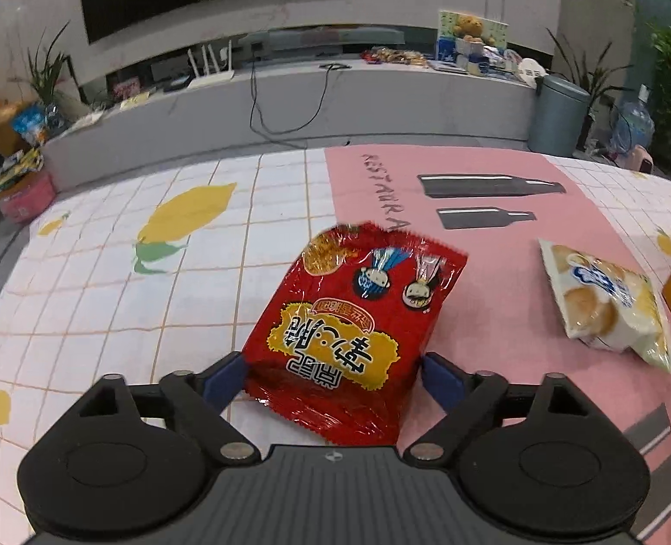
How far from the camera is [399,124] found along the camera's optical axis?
1282 millimetres

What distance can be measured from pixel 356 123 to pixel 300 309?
4.242 feet

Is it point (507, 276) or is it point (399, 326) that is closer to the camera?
point (399, 326)

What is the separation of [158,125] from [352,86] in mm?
829

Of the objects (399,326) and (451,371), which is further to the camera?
(399,326)

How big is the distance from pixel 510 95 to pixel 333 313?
1.543 metres

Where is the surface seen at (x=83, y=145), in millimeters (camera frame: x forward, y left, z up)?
(1088, 1188, 613)

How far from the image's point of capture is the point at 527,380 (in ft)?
0.505

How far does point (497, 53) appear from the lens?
1163mm

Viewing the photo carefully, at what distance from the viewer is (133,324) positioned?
0.615ft

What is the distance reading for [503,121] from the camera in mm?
1267

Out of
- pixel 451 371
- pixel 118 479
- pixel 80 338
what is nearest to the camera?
pixel 118 479

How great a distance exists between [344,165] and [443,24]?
4.708 feet

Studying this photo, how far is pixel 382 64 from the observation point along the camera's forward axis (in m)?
1.177

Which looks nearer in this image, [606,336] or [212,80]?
[606,336]

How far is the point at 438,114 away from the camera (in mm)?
1253

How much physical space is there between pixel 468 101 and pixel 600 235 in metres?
1.246

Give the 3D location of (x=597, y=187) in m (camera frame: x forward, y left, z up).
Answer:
(0.304, -0.337, 0.112)

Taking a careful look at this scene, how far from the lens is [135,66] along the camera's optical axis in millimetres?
1128

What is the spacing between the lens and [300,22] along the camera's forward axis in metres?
1.113

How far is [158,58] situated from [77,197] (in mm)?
1330

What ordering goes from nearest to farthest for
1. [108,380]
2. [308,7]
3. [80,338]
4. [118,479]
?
1. [118,479]
2. [108,380]
3. [80,338]
4. [308,7]

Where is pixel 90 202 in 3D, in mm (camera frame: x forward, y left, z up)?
(309, 302, 89)
